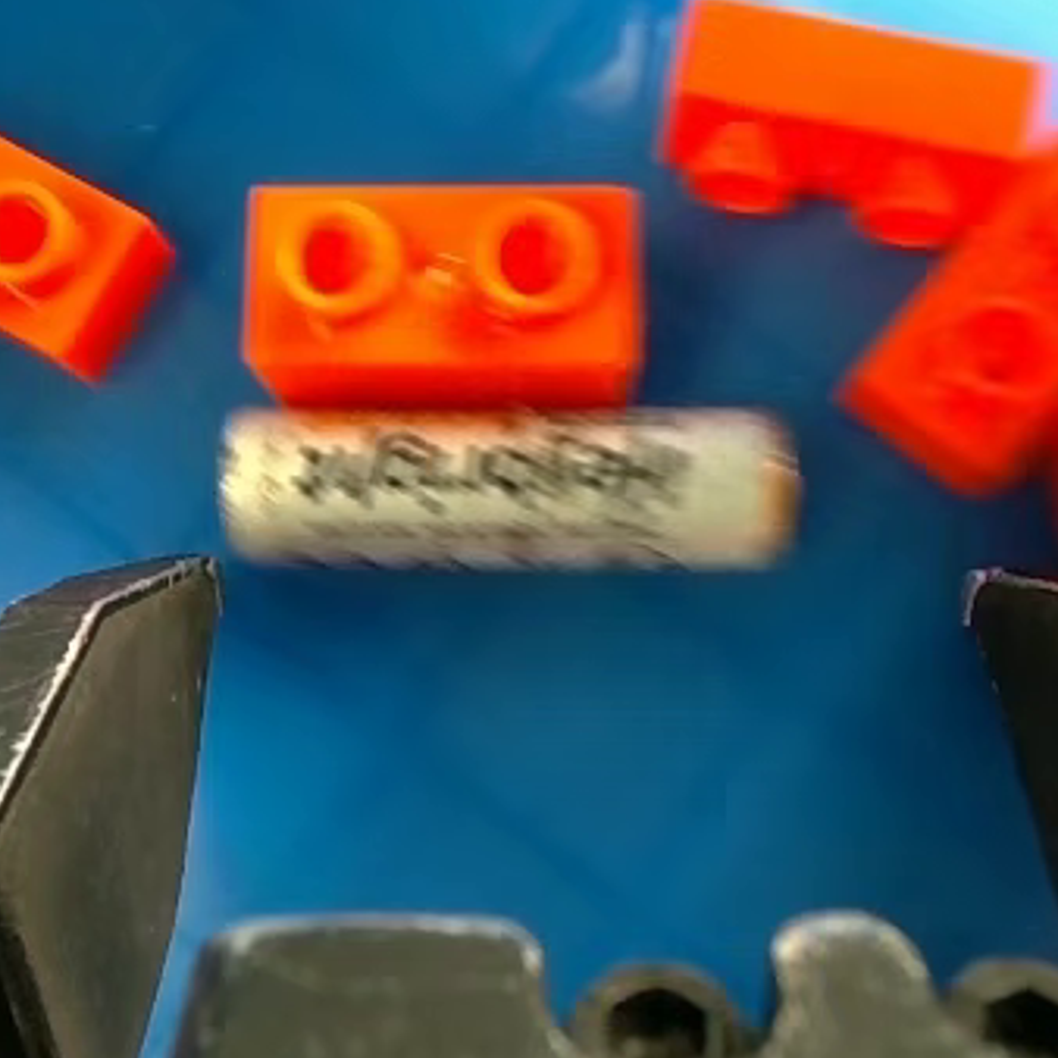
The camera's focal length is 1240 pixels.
From the camera's perspective, is 'to the right of the battery at pixel (674, 489)' a wrong description of where the larger orange block at pixel (968, 374) is? no
Shove the battery at pixel (674, 489) away from the larger orange block at pixel (968, 374): does it go left or right in this picture? left
